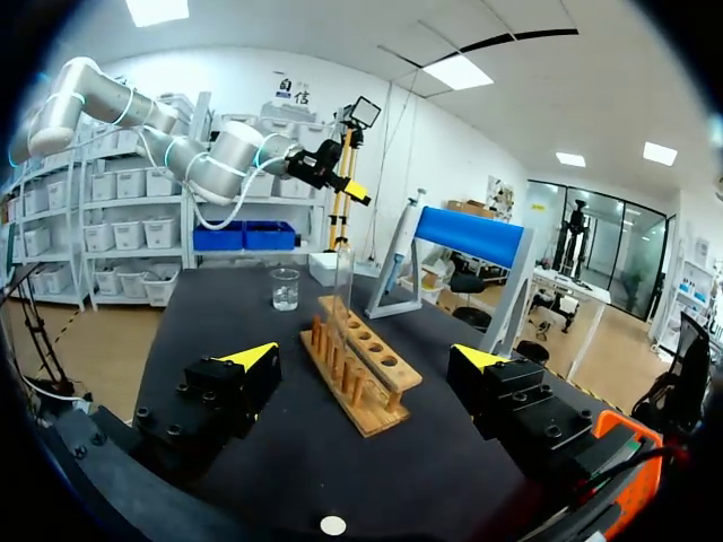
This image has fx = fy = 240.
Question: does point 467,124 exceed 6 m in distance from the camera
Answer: no

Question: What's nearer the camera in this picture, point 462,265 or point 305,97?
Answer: point 305,97

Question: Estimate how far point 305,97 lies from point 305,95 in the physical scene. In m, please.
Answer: 0.03 m

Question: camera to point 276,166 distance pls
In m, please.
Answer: 0.47 m

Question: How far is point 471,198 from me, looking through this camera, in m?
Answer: 3.76 m

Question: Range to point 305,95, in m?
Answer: 2.01 m

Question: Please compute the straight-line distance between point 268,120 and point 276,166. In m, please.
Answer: 1.50 m

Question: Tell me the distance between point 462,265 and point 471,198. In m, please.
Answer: 1.37 m

